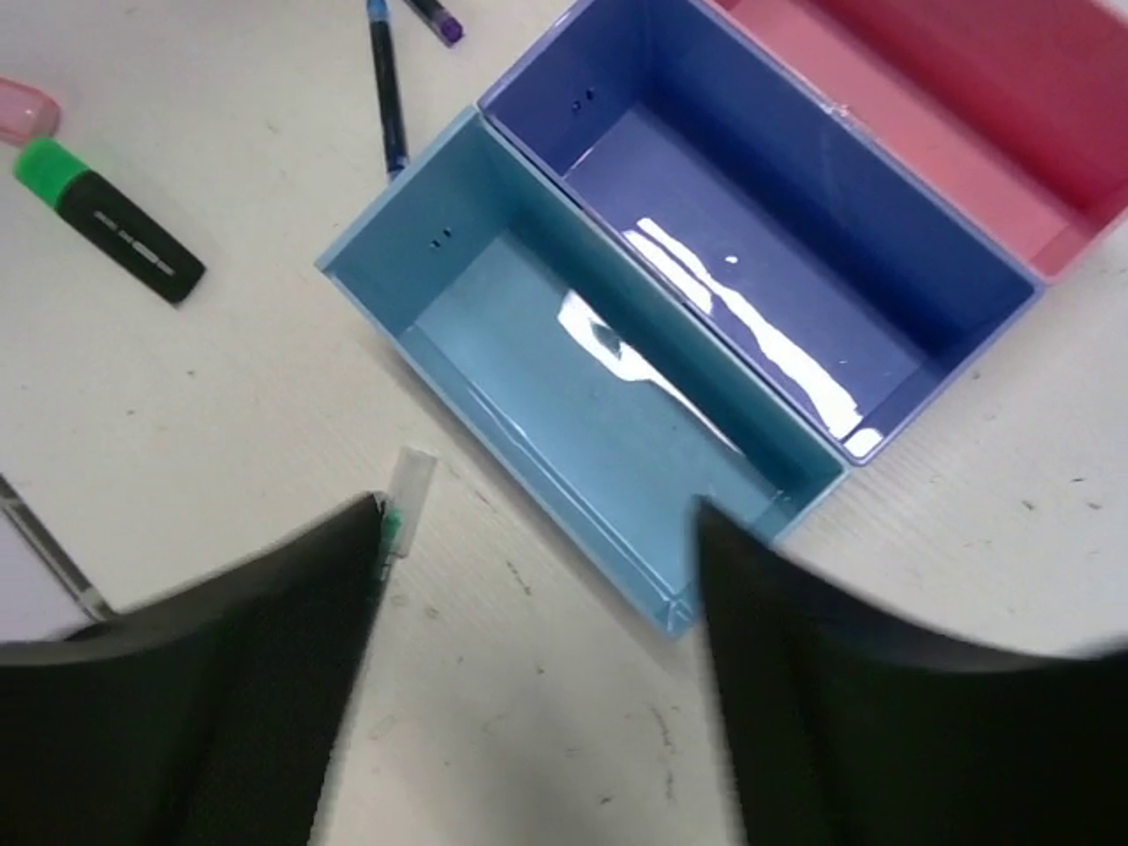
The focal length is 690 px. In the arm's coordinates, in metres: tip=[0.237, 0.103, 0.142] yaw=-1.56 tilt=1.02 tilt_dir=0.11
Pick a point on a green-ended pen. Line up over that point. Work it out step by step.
Green-ended pen: pixel (48, 168)
Going straight down, the gripper lands at: (602, 514)
Error right in the image ≈ -0.257 m
Error up in the image ≈ 0.158 m
Image right, in the arm's axes = (cos(yaw), sin(yaw)) = (cos(-1.56), sin(-1.56)) = (0.011, -1.000)
Image up, in the arm's axes = (-sin(yaw), cos(yaw)) = (1.000, 0.011)
Move = error right * image right + error up * image up = -0.257 * (0.011, -1.000) + 0.158 * (1.000, 0.011) = (0.155, 0.259) m
Goal = tip + move = (0.237, 0.103) + (0.155, 0.259) = (0.392, 0.362) m
Distance to move = sqrt(0.155^2 + 0.259^2) = 0.302 m
Lined up to begin with (within 0.02 m)? 0.302 >= 0.02, so no
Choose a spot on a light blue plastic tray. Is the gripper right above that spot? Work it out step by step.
Light blue plastic tray: pixel (561, 353)
Going straight down, the gripper lands at: (602, 514)
Error right in the image ≈ -0.017 m
Error up in the image ≈ 0.066 m
Image right, in the arm's axes = (cos(yaw), sin(yaw)) = (cos(-1.56), sin(-1.56)) = (0.011, -1.000)
Image up, in the arm's axes = (-sin(yaw), cos(yaw)) = (1.000, 0.011)
Move = error right * image right + error up * image up = -0.017 * (0.011, -1.000) + 0.066 * (1.000, 0.011) = (0.066, 0.018) m
Goal = tip + move = (0.237, 0.103) + (0.066, 0.018) = (0.303, 0.121) m
Distance to move = sqrt(0.066^2 + 0.018^2) = 0.068 m
Lined up (within 0.02 m)? 0.068 >= 0.02, so no
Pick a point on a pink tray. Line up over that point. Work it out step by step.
Pink tray: pixel (996, 96)
Going straight down, the gripper lands at: (602, 514)
Error right in the image ≈ 0.148 m
Error up in the image ≈ 0.152 m
Image right, in the arm's axes = (cos(yaw), sin(yaw)) = (cos(-1.56), sin(-1.56)) = (0.011, -1.000)
Image up, in the arm's axes = (-sin(yaw), cos(yaw)) = (1.000, 0.011)
Move = error right * image right + error up * image up = 0.148 * (0.011, -1.000) + 0.152 * (1.000, 0.011) = (0.154, -0.146) m
Goal = tip + move = (0.237, 0.103) + (0.154, -0.146) = (0.391, -0.043) m
Distance to move = sqrt(0.154^2 + (-0.146)^2) = 0.212 m
Lined up to begin with (within 0.02 m)? 0.212 >= 0.02, so no
